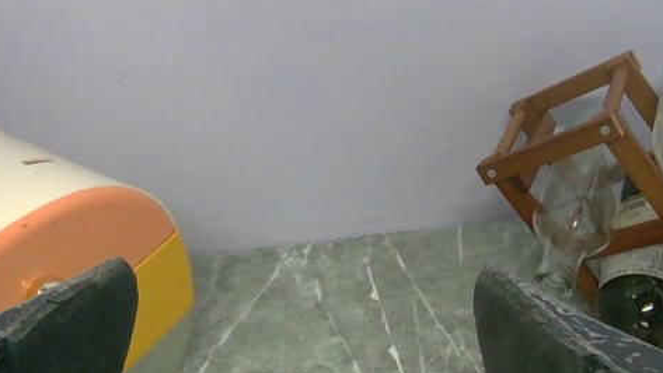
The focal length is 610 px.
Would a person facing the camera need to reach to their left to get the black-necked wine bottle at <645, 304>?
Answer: Yes
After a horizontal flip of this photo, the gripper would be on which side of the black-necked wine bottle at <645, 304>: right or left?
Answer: Right
